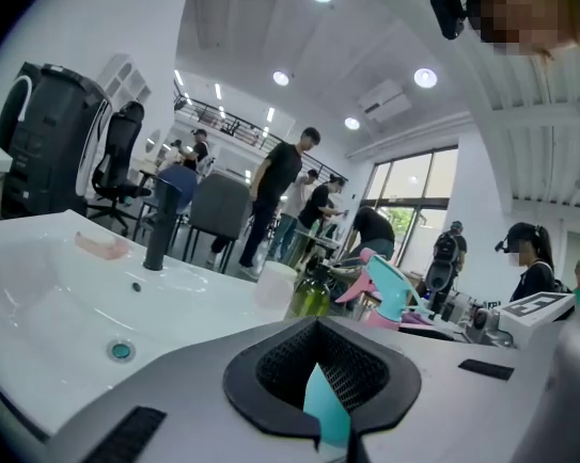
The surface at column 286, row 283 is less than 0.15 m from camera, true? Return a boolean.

false

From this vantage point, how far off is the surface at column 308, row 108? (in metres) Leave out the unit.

5.19

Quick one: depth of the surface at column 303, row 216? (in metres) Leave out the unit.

1.93

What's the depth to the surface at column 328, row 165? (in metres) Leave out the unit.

6.16

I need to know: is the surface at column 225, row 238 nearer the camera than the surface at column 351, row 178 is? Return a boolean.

true

